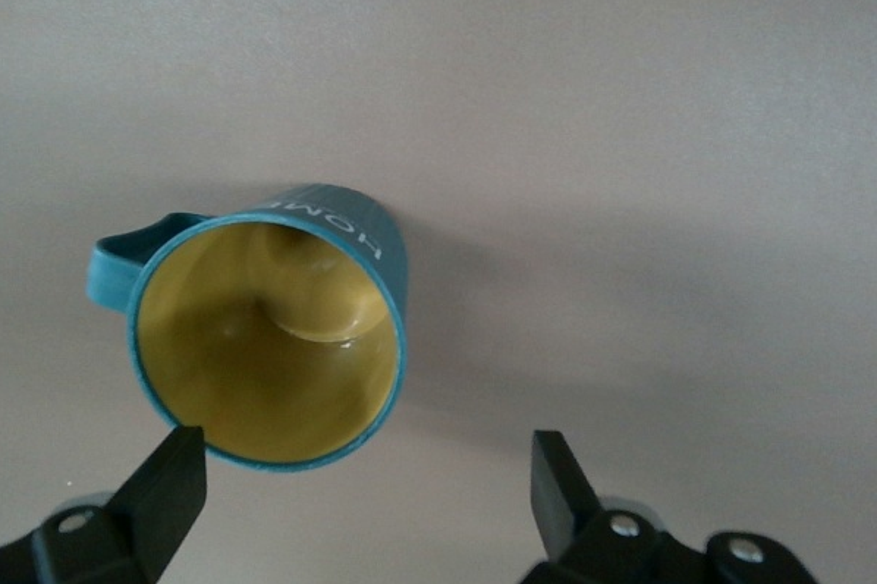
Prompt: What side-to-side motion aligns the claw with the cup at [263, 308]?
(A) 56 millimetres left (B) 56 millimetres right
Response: (A) 56 millimetres left

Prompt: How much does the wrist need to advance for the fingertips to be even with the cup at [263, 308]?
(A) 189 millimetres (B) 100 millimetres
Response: (B) 100 millimetres

